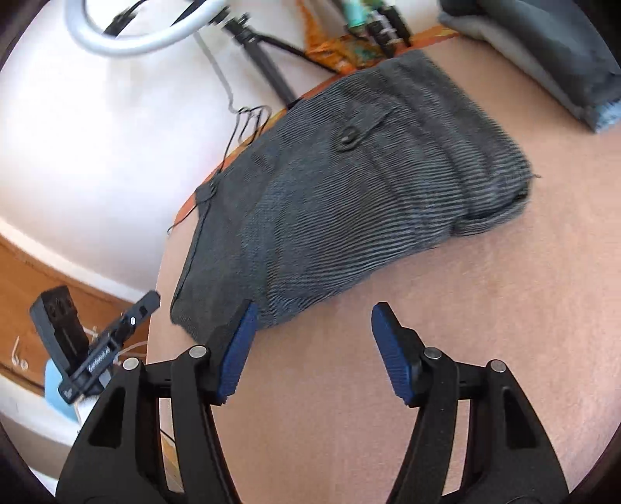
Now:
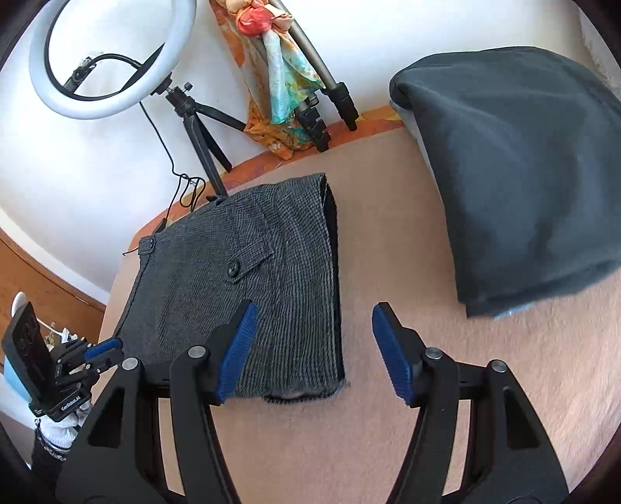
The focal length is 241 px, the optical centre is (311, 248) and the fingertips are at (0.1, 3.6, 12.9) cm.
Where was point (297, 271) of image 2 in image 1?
[433, 109]
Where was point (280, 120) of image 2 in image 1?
[358, 23]
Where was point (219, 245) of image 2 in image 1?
[318, 133]
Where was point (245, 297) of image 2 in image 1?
[370, 155]
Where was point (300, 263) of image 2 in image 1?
[433, 103]
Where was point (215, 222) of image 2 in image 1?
[306, 115]
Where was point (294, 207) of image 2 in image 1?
[404, 69]
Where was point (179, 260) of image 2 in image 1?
[261, 171]
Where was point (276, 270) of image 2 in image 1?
[406, 118]
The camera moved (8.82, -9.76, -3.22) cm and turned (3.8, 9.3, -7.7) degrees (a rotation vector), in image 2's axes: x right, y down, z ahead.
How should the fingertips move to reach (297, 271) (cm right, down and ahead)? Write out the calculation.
Match in image 1: (433, 109)
Lens distortion: too large to triangulate
Depth by eye: about 18.3 cm
Right of the camera = (x - centre x) * depth / focal length = (297 - 311) * 18.3 / 241 = -1.1 cm
Down from the camera = (y - centre y) * depth / focal length = (271 - 248) * 18.3 / 241 = 1.7 cm
From the fingertips = (right, down, depth) - fingertips = (-1.1, 1.7, 18.3) - (0.1, 3.6, 12.9) = (-1.2, -1.9, 5.4) cm
Would the fingertips close on that exact spot? no
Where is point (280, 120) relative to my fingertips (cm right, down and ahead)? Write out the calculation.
Match in image 1: (358, 23)
Lens distortion: too large to triangulate
Depth by eye: about 23.3 cm
Right of the camera: about -3.3 cm
Down from the camera: about -13.8 cm
From the fingertips = (right, down, depth) - fingertips = (-3.3, -13.8, 23.3) - (0.1, 3.6, 12.9) = (-3.4, -17.4, 10.4) cm
Would the fingertips close on that exact spot? no
